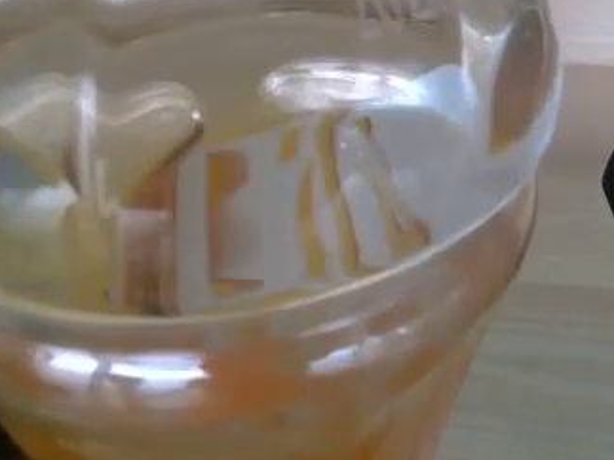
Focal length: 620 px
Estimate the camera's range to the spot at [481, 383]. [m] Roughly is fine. About 0.23 m.
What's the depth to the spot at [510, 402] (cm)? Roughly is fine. About 23 cm.
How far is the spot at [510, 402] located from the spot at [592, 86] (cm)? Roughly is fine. About 25 cm.
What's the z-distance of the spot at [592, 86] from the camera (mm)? About 395 mm.
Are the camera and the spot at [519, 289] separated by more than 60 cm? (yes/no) No.
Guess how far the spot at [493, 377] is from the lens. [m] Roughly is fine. About 0.24 m.
